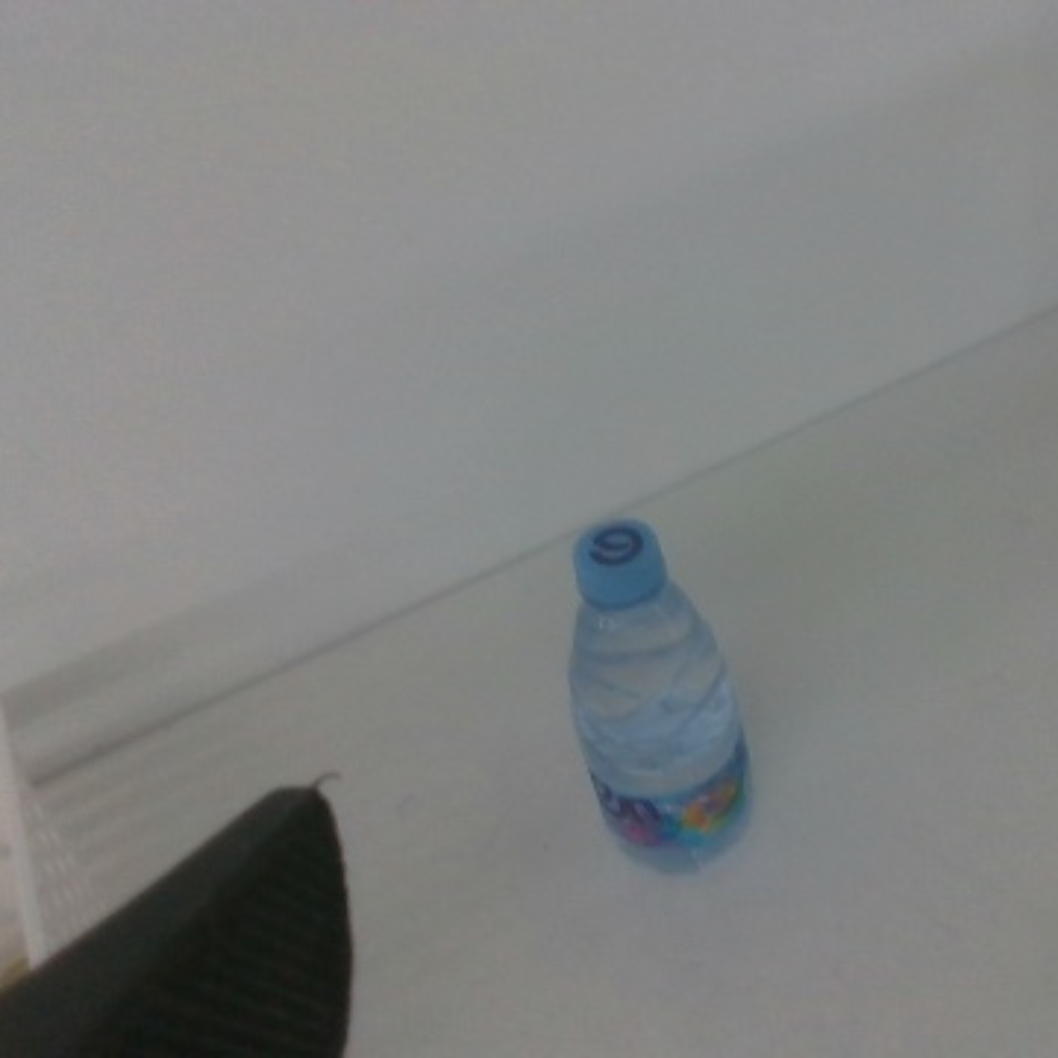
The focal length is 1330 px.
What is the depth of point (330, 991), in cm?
11.1
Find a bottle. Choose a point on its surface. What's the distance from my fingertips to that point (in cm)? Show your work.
Where the fingertips would meet: at (764, 856), depth ≈ 11.9 cm
Bottle: at (653, 692), depth ≈ 47.8 cm
Forward = object depth - fingertip depth = 47.8 - 11.9 = 35.9 cm
Right of the fingertips ≈ -2.8 cm
Down from the fingertips ≈ 2.8 cm
Straight-line distance = √(forward² + right² + down²) = √(35.9² + (-2.8)² + 2.8²) = 36.1 cm
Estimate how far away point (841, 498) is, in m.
0.71
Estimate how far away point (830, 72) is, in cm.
62.9
